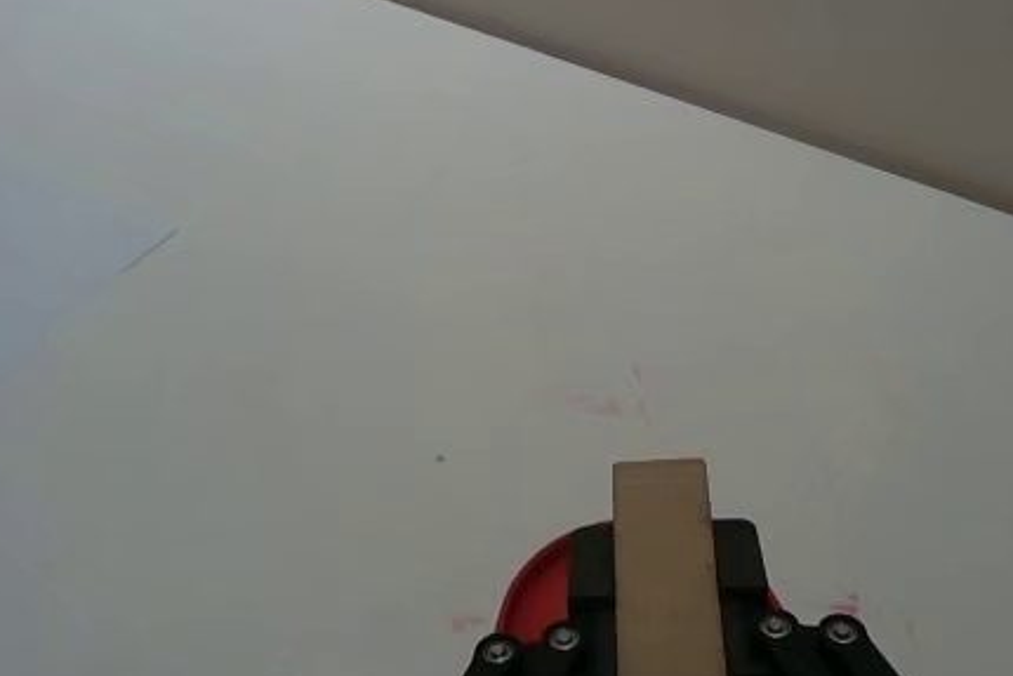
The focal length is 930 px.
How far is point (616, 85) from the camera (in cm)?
40.3
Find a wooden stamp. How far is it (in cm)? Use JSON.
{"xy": [665, 597], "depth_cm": 15.0}
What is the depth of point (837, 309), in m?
0.324
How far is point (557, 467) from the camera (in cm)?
25.4
